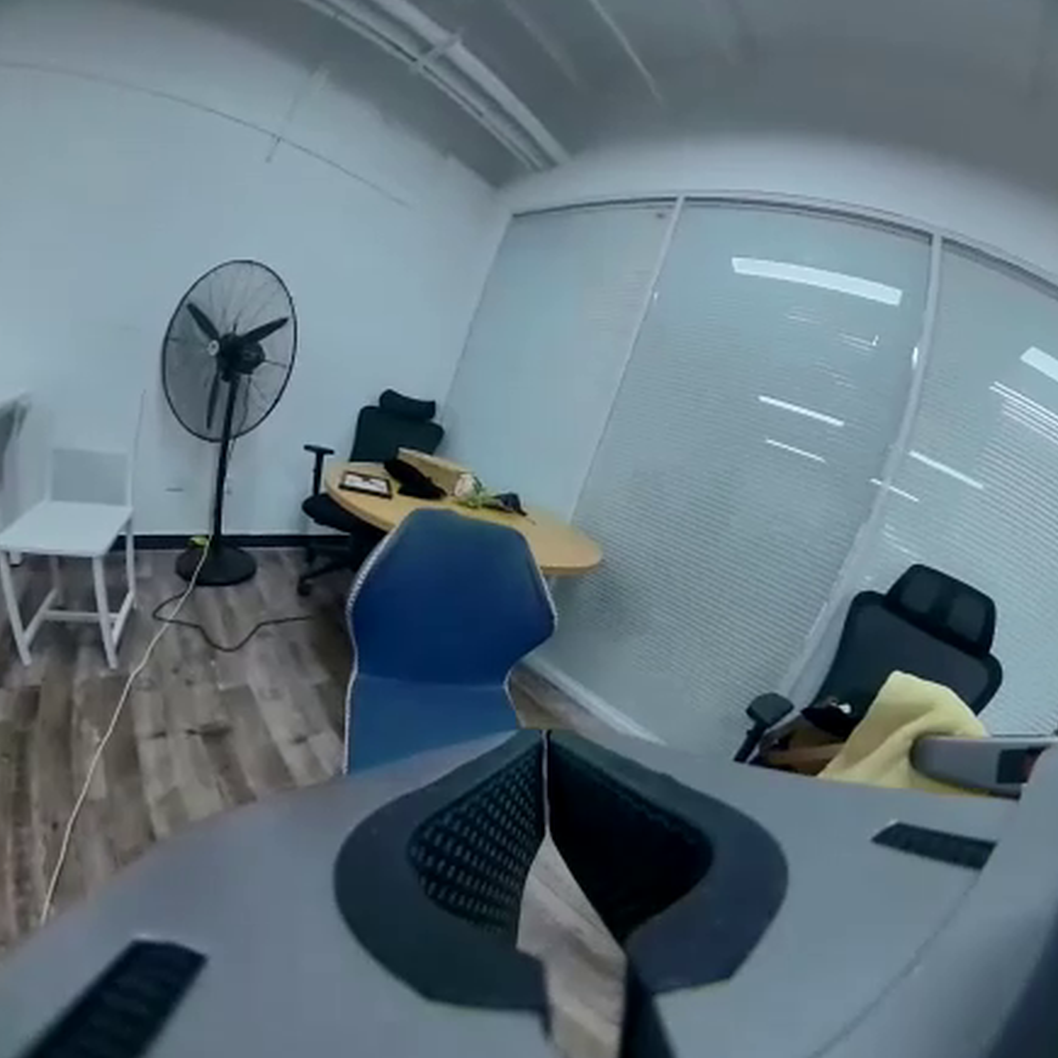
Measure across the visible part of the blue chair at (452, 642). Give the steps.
Actual size ~ 42.0 cm
Opposite edges: (351, 642), (541, 642)
Size in pixels = 541 - 351 = 190 px
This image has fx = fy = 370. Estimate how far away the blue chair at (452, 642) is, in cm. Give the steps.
Depth = focal length * actual size / size in pixels = 370 * 42.0 / 190 = 81.8 cm
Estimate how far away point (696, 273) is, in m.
1.222
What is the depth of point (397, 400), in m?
1.964
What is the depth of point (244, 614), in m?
1.288
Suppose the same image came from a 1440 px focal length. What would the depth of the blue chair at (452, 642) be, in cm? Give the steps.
Depth = focal length * actual size / size in pixels = 1440 * 42.0 / 190 = 318.3 cm
